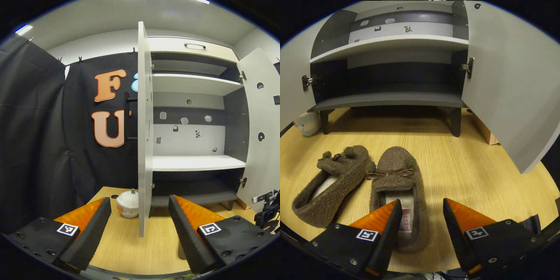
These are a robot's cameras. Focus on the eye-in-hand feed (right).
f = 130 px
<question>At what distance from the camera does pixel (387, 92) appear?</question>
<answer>It's 384 mm away.</answer>
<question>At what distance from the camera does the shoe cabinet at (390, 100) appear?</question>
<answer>It's 323 mm away.</answer>
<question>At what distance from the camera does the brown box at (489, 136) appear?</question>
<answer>It's 370 mm away.</answer>
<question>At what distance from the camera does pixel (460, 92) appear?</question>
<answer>It's 402 mm away.</answer>
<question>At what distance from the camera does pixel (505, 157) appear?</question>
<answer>It's 333 mm away.</answer>
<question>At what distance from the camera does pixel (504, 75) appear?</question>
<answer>It's 134 mm away.</answer>
